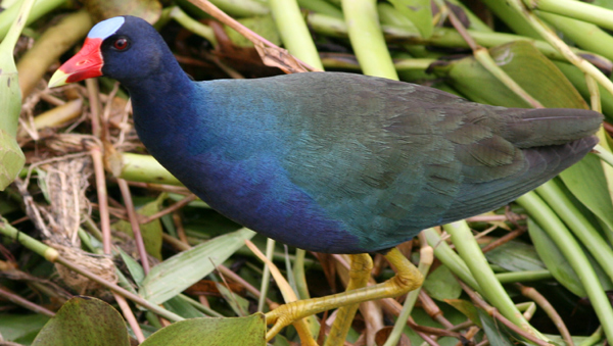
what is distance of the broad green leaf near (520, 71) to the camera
59 centimetres
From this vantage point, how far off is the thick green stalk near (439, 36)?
63 centimetres
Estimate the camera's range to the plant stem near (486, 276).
54 centimetres
